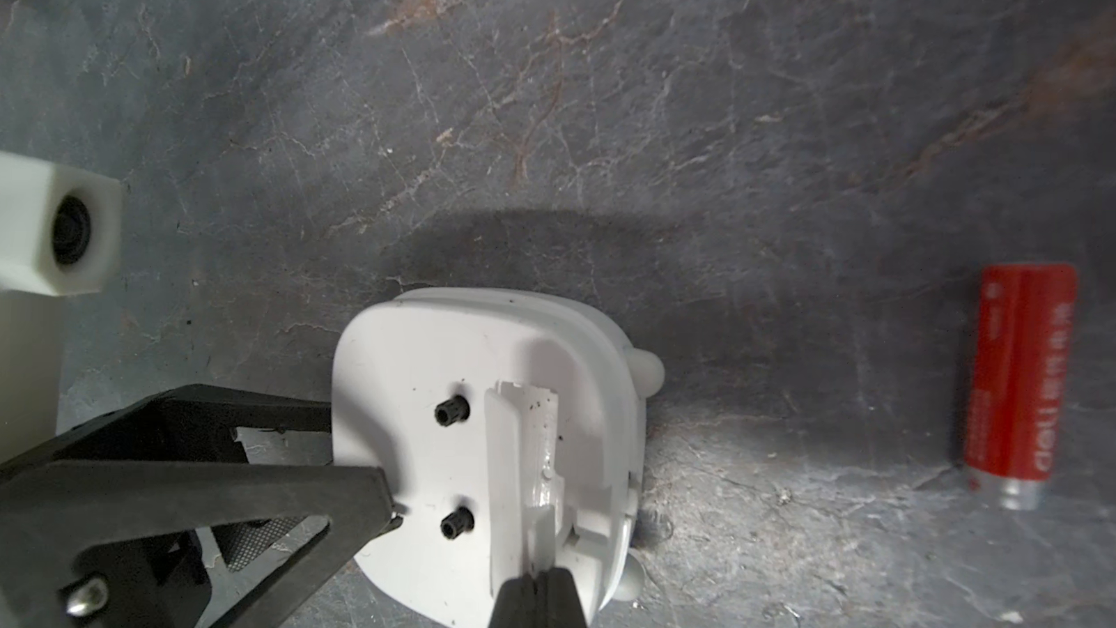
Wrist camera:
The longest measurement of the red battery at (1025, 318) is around 48 millimeters.
